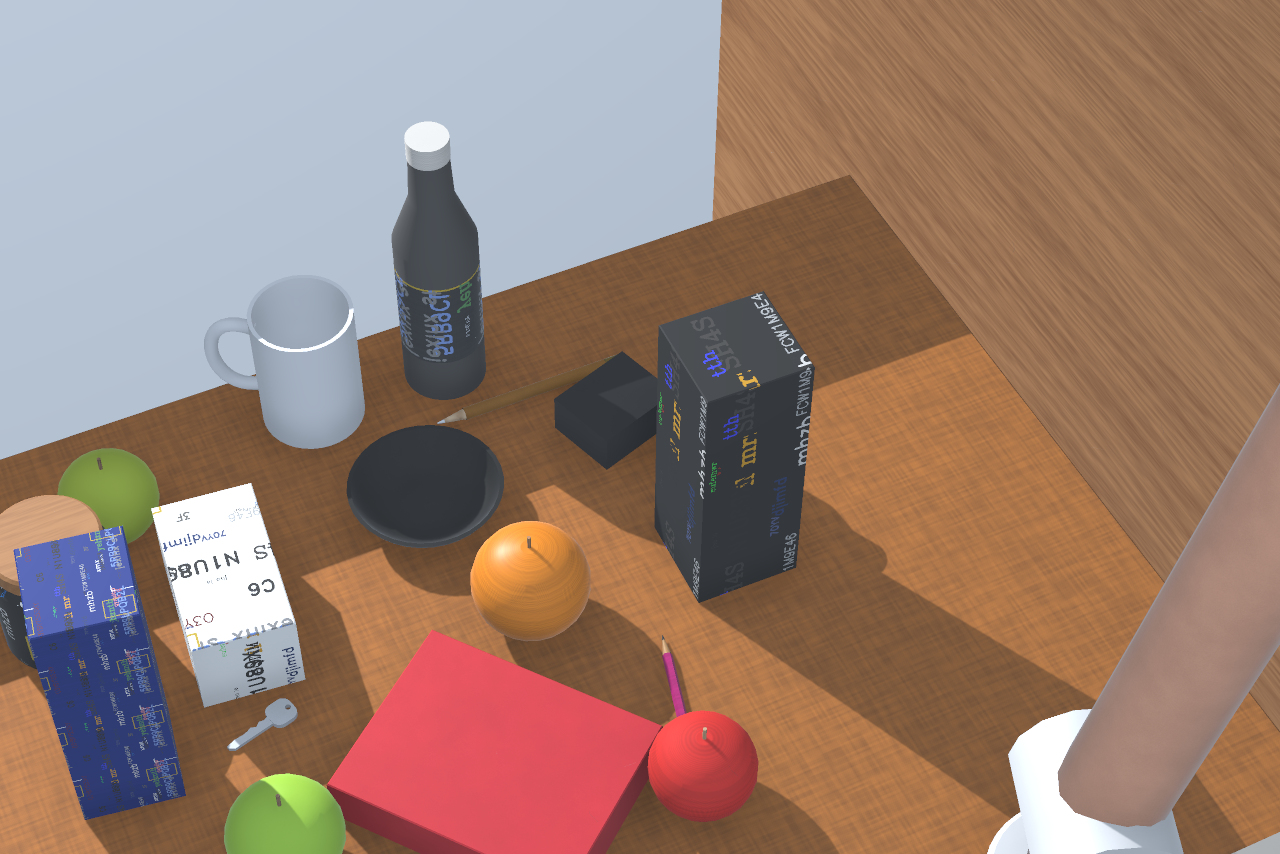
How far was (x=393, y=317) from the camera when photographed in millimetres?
2171

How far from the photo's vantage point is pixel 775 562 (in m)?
1.65

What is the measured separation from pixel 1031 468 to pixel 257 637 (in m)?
0.56

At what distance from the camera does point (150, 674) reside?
143.6cm

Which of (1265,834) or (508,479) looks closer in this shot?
(1265,834)

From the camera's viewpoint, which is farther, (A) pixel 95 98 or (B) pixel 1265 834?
(A) pixel 95 98

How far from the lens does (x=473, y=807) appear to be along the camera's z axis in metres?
1.50

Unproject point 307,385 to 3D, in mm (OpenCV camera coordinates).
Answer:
(-231, -29, 1678)

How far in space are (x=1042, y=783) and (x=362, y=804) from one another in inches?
16.52

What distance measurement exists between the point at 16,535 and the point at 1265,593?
794 mm

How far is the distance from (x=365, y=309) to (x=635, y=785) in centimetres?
74.6

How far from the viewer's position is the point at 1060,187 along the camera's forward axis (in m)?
3.20

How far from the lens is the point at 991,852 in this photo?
1480 millimetres

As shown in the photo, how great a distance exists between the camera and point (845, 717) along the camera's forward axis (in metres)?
1.58

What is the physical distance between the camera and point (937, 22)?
342.0 centimetres

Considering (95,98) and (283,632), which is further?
(95,98)

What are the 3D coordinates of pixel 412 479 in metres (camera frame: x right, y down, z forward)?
(-0.161, 0.037, 1.706)
